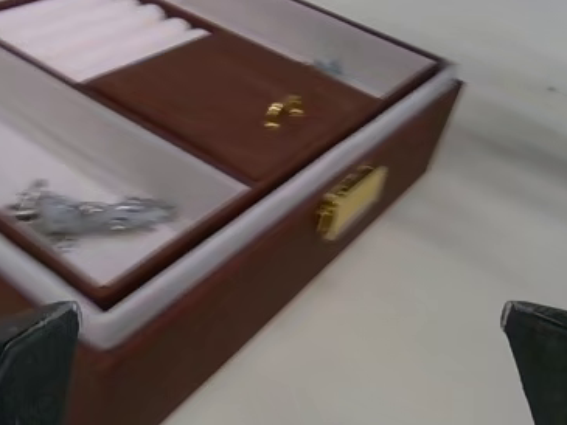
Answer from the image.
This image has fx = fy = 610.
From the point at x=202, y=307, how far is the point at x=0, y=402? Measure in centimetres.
10.2
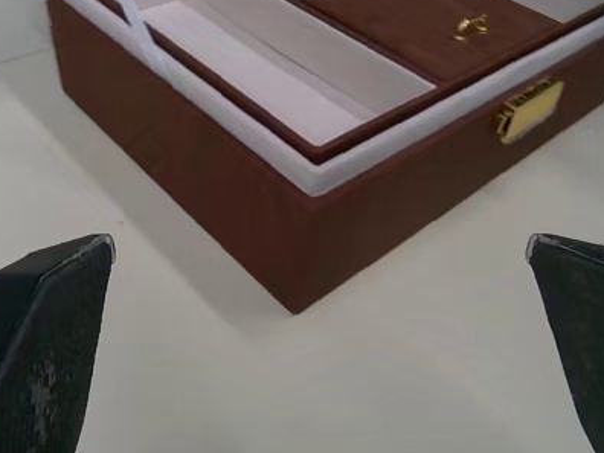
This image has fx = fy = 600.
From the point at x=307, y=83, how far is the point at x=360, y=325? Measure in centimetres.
9.7
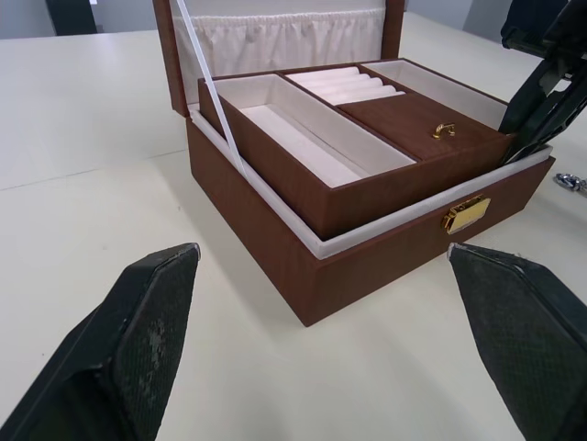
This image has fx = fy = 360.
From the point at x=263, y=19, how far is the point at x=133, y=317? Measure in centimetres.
28.9
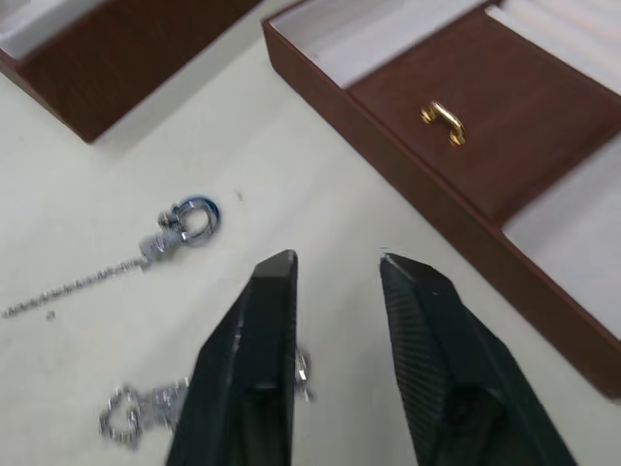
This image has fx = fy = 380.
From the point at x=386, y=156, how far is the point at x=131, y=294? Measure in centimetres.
12.3
